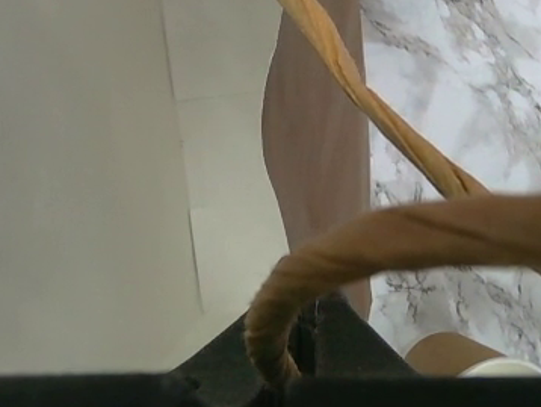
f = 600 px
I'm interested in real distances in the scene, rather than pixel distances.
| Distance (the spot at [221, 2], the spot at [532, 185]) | 10 inches |
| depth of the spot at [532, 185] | 17 inches |
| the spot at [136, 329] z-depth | 15 inches |
